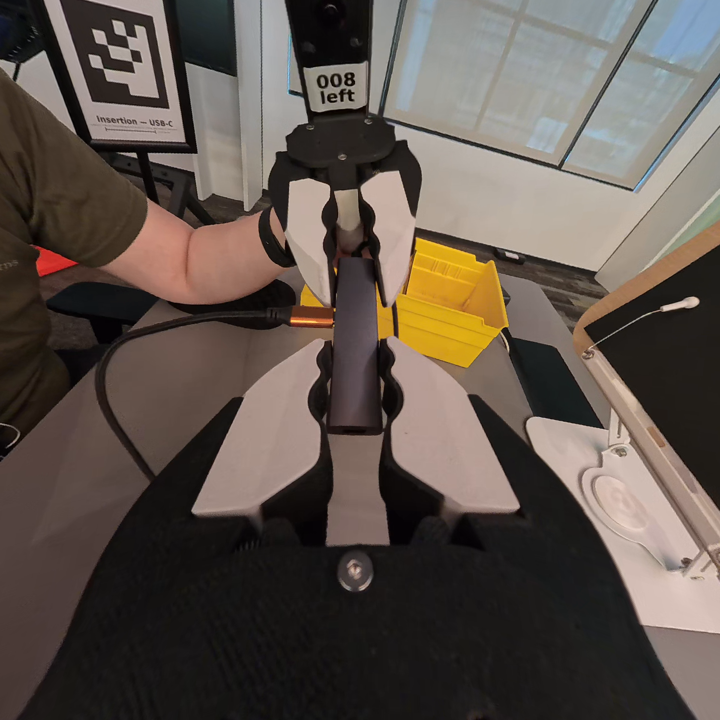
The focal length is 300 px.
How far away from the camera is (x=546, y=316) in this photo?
668mm

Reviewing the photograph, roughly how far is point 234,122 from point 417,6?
4.686 feet

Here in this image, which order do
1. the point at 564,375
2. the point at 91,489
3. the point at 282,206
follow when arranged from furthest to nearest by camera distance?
the point at 564,375 → the point at 91,489 → the point at 282,206

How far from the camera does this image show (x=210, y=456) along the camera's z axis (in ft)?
0.245

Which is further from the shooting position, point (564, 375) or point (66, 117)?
point (66, 117)

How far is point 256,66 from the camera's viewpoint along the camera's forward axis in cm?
207.6

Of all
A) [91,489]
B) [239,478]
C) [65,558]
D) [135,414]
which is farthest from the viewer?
[135,414]

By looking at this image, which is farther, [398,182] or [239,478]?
[398,182]

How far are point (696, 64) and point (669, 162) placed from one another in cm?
58.0

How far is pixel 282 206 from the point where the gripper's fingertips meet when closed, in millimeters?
101

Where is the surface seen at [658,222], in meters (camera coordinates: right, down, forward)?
(2.508, -1.157, 2.537)

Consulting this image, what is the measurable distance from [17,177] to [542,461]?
1.457ft

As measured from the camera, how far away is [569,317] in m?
2.333

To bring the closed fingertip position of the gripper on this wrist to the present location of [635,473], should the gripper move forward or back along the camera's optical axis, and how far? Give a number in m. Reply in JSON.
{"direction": "forward", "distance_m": 0.257}

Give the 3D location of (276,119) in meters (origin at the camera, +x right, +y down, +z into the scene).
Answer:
(-0.651, -1.866, 2.347)

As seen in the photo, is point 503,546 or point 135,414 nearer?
point 503,546

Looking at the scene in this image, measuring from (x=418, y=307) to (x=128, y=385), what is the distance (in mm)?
367

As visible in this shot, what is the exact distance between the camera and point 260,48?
6.766 ft

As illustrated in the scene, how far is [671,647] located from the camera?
27.4 cm

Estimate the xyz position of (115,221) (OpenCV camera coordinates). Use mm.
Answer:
(-272, -154, 336)

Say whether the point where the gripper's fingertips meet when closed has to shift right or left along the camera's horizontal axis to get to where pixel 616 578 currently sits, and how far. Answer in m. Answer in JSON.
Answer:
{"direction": "right", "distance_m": 0.046}

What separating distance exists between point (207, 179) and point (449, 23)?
202.8 cm

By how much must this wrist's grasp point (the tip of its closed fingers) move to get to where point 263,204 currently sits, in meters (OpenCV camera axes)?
(-0.822, -1.327, 2.441)

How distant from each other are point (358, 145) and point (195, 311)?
357 mm

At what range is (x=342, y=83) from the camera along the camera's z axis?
0.625 feet

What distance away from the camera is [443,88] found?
2.237 meters

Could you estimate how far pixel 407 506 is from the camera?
71 millimetres
